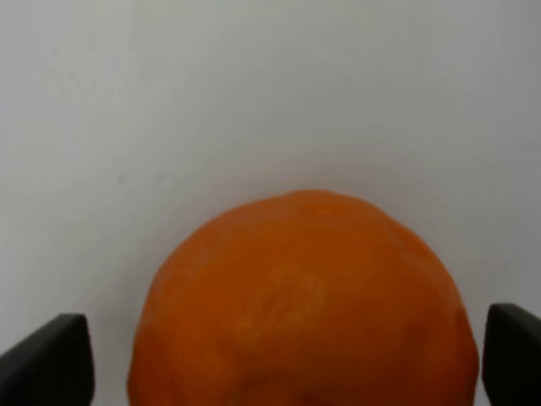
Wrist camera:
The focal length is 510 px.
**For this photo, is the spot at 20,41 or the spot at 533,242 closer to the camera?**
the spot at 20,41

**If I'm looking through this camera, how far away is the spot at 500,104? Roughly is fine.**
The depth is 137 millimeters.

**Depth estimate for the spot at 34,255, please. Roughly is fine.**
I'd estimate 134 millimeters.

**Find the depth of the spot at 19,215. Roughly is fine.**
That's 132 millimeters.

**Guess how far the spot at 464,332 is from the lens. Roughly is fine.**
Depth: 100 millimeters.

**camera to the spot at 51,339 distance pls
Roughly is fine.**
The spot at 51,339 sits about 103 millimeters away.

